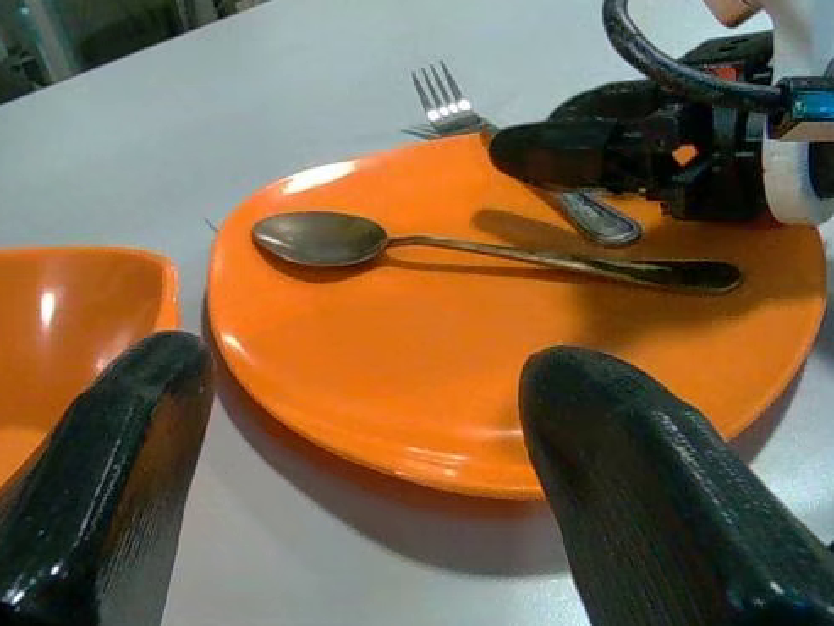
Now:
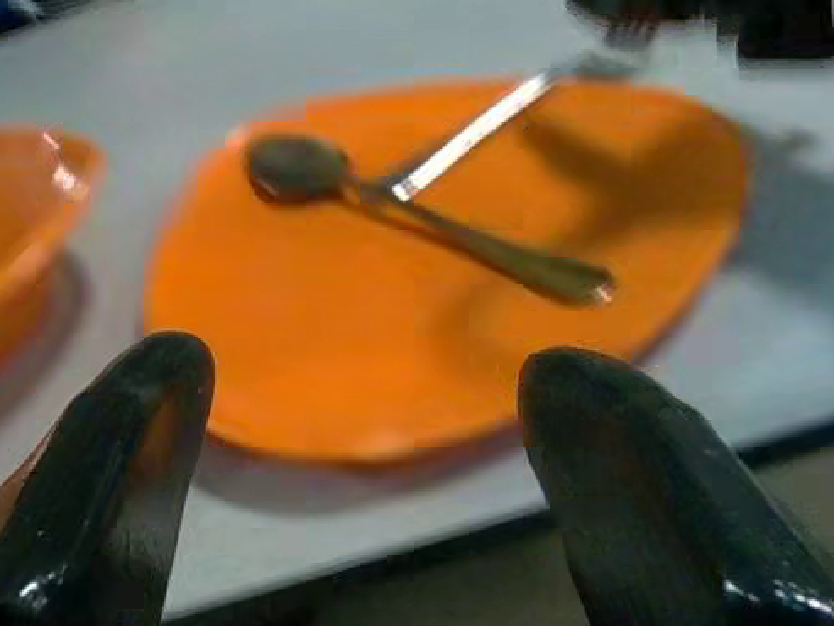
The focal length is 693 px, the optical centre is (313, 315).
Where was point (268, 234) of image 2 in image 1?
[332, 307]
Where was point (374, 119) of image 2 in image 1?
[368, 185]
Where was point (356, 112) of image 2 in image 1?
[343, 183]
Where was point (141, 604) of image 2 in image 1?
on the gripper
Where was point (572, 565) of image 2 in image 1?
on the gripper
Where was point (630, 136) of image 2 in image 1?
hidden
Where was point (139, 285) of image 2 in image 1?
hidden
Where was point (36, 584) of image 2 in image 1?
on the gripper
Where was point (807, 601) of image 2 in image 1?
on the gripper
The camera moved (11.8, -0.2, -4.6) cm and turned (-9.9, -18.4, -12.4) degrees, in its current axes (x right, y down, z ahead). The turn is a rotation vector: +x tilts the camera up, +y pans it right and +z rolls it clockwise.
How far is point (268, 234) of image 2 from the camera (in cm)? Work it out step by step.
In image 1: (332, 307)
Lens distortion: small
Without the rotation = (332, 307) rotated by (9.9, 18.4, 12.4) degrees = (581, 211)
Disparity in x = 581 - 268 = 313 px
Pixels from centre = 581 - 313 = 268 px
Depth = (focal length * move right - pixels from centre * move ahead) / disparity = (693 * 11.8 - 268 * (-4.6)) / 313 = (8177.4 - (-1232.8)) / 313 = 9410.2 / 313 = 30.1 cm
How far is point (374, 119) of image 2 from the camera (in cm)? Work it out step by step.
In image 1: (368, 185)
Lens distortion: small
Without the rotation = (368, 185) rotated by (9.9, 18.4, 12.4) degrees = (660, 81)
Disparity in x = 660 - 374 = 286 px
Pixels from centre = 660 - 313 = 347 px
Depth = (focal length * move right - pixels from centre * move ahead) / disparity = (693 * 11.8 - 347 * (-4.6)) / 286 = (8177.4 - (-1596.2)) / 286 = 9773.6 / 286 = 34.2 cm
